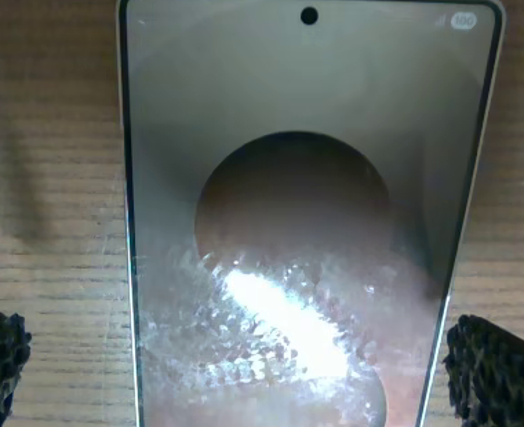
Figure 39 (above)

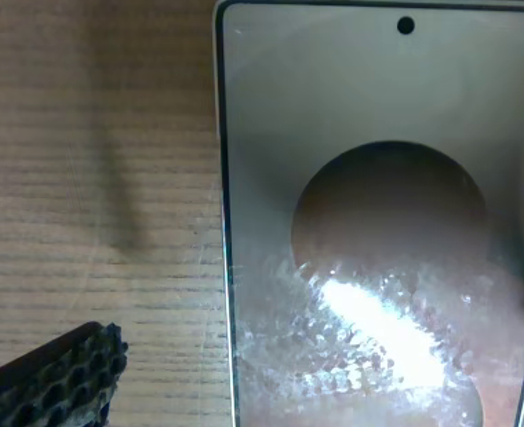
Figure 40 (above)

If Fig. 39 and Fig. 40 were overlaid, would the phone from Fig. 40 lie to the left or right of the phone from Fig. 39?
right
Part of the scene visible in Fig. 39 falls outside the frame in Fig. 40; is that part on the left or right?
right
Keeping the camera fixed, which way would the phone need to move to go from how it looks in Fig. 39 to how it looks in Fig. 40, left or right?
right
